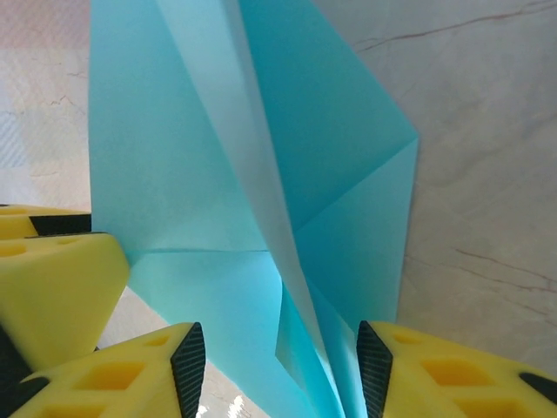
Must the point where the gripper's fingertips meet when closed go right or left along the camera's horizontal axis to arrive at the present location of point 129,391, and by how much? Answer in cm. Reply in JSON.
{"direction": "left", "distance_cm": 2.7}

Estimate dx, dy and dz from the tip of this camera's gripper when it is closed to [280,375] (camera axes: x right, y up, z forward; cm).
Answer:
(0.1, -2.9, 3.8)

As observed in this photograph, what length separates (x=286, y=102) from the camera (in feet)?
0.301

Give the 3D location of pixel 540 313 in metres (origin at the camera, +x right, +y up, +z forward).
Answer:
(0.057, -0.022, 0.072)

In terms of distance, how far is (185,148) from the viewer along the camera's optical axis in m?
0.106

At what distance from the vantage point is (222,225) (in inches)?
4.37

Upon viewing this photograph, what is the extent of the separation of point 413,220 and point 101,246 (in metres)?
0.084

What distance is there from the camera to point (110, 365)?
7.0 cm

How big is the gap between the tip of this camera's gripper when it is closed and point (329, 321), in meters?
0.020

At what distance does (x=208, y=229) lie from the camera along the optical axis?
11.2 centimetres

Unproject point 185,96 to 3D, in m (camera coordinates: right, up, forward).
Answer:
(-0.027, 0.034, 0.103)

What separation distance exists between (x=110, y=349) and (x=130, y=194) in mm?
52

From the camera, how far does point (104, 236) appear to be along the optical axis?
0.099 m

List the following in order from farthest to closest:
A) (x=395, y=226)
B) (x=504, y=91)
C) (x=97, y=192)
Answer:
(x=97, y=192), (x=395, y=226), (x=504, y=91)

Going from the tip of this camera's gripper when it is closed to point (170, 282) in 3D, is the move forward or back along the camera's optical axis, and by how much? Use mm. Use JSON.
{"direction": "forward", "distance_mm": 26}

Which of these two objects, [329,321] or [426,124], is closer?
[426,124]

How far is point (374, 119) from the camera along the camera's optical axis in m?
0.082

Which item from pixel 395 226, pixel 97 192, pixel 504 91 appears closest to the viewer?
pixel 504 91

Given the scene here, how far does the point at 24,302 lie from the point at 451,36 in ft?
0.334

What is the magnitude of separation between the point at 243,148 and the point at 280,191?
0.66 inches

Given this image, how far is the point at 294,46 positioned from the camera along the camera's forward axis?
3.42 inches

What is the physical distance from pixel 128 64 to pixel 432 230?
9.9 cm

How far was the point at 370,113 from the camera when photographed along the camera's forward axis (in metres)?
0.083

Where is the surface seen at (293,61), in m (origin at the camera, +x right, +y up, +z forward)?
(0.005, 0.038, 0.088)

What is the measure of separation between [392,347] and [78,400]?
0.197ft

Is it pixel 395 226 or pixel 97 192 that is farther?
pixel 97 192
